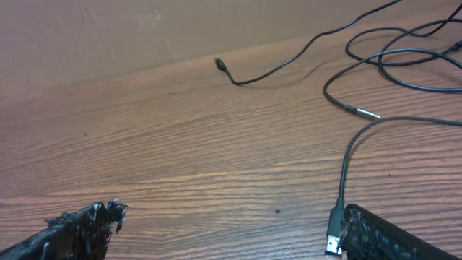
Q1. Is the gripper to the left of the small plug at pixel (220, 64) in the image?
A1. No.

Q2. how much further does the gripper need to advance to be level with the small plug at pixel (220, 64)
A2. Around 43.1 cm to go.

